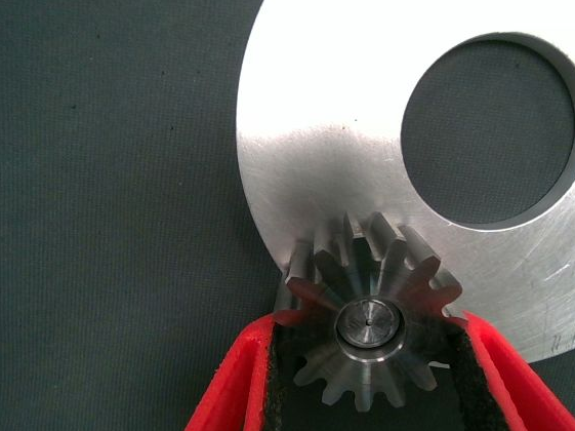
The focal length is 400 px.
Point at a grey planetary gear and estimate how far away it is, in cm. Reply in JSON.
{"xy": [367, 291], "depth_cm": 8.3}
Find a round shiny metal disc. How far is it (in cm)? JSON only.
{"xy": [339, 52], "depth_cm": 9.4}
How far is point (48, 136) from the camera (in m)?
0.105
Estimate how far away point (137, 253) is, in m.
0.113
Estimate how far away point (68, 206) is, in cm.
11.0
